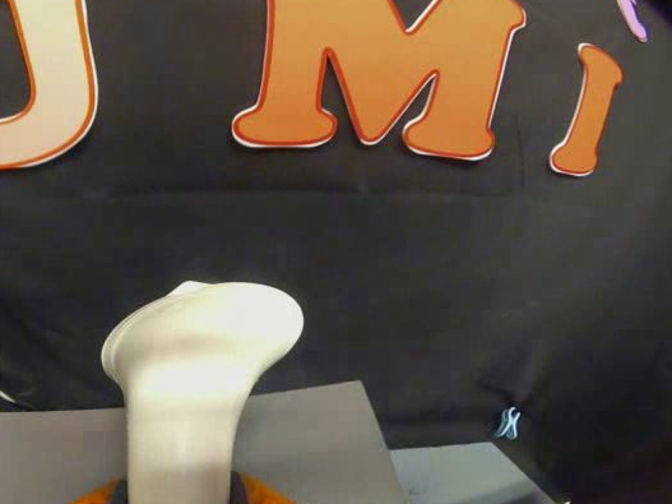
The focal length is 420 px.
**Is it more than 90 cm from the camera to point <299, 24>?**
No.

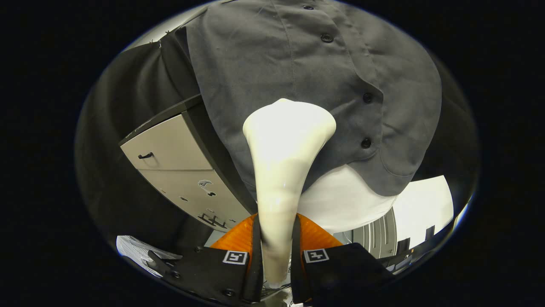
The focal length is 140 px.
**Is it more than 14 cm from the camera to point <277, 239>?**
No.

